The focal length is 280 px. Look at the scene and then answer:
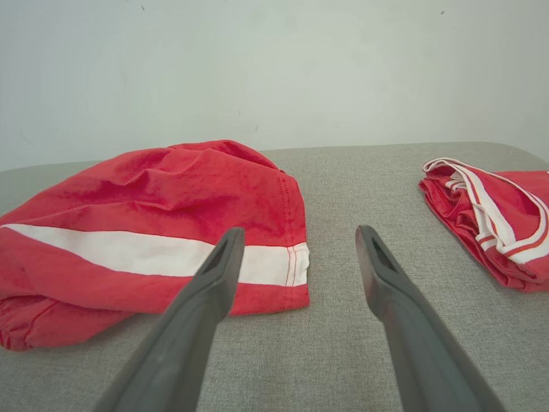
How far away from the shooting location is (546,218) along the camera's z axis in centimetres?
19.7

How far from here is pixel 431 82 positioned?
0.567m

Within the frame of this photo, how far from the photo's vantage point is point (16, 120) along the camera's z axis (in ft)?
2.394

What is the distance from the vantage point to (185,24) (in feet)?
1.939

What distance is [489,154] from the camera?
42.0cm

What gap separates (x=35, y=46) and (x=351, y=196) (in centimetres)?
75.3

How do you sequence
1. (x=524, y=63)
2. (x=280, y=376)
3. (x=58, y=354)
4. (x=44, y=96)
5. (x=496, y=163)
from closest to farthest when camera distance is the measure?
(x=280, y=376) → (x=58, y=354) → (x=496, y=163) → (x=524, y=63) → (x=44, y=96)

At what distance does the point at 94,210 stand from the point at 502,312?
1.060 ft

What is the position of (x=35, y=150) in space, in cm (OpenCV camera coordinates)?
(-59.2, -13.5, 76.3)

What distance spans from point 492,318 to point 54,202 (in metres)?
0.369

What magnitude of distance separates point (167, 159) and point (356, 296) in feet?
0.631

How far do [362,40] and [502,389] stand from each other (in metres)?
0.603

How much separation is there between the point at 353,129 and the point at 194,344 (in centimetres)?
63.6

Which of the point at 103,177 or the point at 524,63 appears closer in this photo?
the point at 103,177

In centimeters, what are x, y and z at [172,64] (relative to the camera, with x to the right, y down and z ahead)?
(-20.8, -29.2, 62.9)

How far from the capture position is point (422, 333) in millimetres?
61

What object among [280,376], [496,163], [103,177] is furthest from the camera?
[496,163]

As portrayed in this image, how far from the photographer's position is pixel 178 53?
0.617 meters

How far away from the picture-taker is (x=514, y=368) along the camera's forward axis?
0.143 m

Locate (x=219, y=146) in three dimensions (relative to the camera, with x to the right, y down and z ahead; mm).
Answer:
(-52, -57, 282)

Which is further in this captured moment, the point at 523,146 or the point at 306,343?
the point at 523,146

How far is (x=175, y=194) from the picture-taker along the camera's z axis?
0.759 feet

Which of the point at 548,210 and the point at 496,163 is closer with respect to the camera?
the point at 548,210
